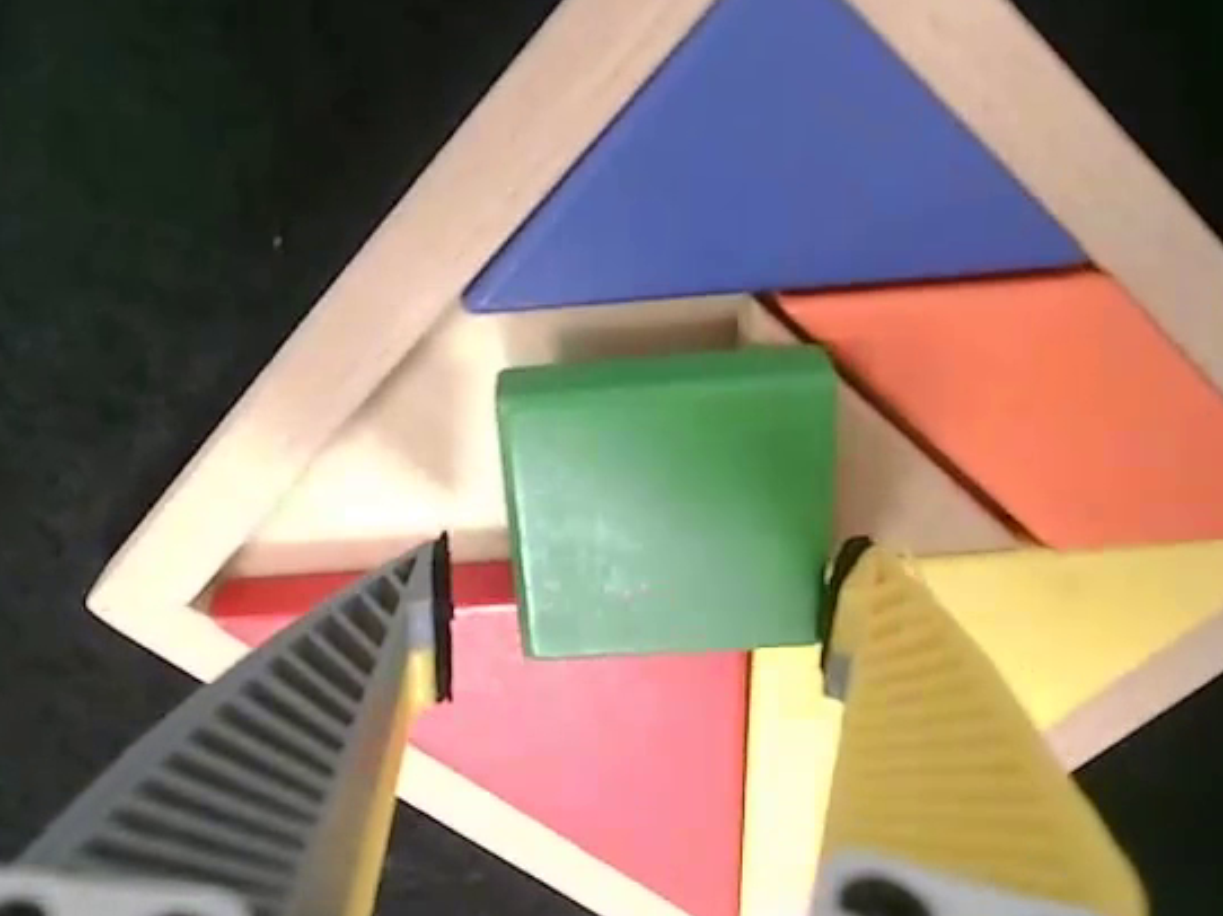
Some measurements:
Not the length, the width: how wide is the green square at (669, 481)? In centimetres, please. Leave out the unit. 3.6
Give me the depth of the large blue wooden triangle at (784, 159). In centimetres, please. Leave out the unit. 10.6
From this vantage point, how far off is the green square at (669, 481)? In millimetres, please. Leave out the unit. 115
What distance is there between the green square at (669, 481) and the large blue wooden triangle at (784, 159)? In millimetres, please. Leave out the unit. 37
